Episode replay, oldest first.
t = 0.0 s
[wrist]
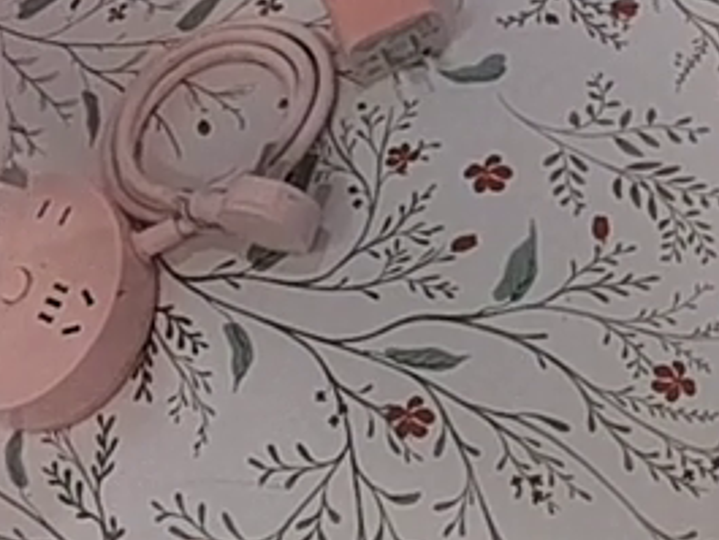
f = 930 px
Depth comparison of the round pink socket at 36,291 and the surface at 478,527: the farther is the round pink socket at 36,291.
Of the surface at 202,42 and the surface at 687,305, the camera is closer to the surface at 687,305.
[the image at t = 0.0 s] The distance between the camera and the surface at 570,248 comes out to 0.319 metres.
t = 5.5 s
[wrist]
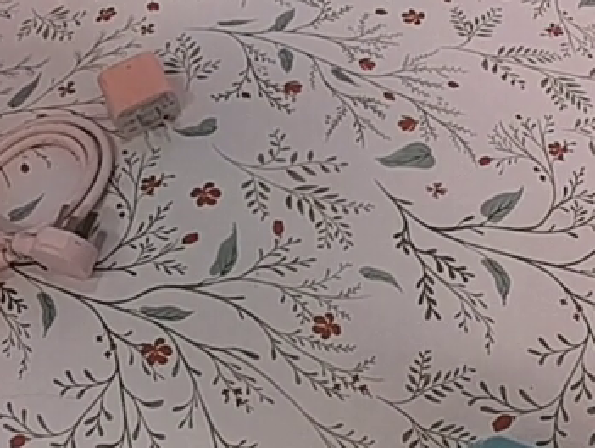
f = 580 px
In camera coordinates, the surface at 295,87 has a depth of 0.368 metres.
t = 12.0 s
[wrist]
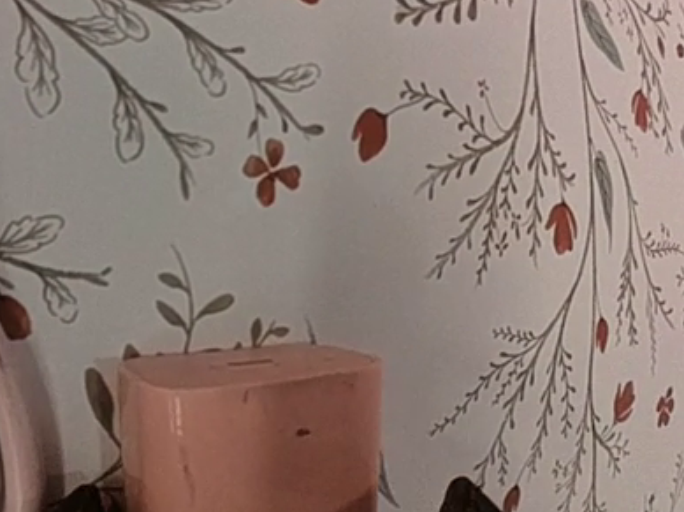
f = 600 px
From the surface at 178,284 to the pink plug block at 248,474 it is 0.037 metres.
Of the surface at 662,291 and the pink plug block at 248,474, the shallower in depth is the pink plug block at 248,474.
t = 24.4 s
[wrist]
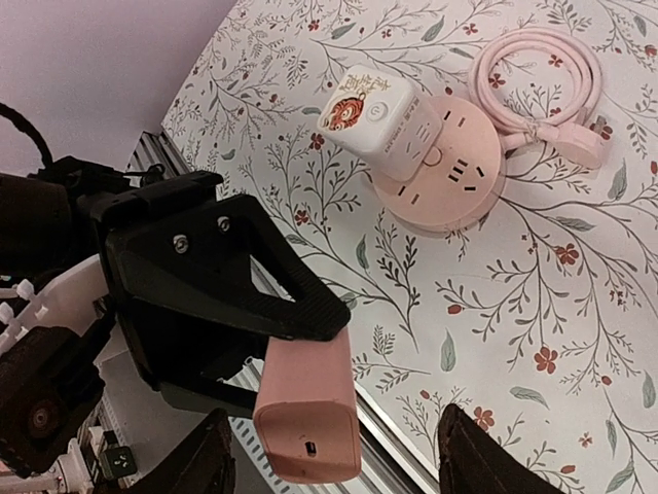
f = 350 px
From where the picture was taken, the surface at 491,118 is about 0.232 metres away.
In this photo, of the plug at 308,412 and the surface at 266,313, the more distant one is the surface at 266,313.
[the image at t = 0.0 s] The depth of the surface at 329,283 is 0.342 metres.
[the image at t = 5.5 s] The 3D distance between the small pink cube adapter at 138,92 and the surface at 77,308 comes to 0.135 metres.
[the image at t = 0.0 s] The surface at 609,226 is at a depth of 0.318 metres.
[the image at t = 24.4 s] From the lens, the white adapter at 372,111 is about 0.197 metres away.
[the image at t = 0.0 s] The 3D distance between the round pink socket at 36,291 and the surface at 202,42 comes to 0.134 metres.
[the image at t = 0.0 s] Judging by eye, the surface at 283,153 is 0.365 metres from the camera.
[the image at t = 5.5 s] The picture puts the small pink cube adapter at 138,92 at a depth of 0.339 metres.
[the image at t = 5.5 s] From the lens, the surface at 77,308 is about 0.302 metres away.
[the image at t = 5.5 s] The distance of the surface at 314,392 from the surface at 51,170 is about 0.217 metres.
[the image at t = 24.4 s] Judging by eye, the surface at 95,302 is 0.128 metres from the camera.
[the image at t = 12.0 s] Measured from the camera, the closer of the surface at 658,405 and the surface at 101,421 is the surface at 101,421.
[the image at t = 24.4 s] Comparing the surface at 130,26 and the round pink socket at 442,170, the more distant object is the surface at 130,26.
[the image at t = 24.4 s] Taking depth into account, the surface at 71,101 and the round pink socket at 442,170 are 0.596 metres apart.
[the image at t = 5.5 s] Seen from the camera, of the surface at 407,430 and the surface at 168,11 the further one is the surface at 168,11.
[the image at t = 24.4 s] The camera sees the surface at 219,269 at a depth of 0.138 metres.
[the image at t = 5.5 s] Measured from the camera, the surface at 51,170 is 0.349 metres away.
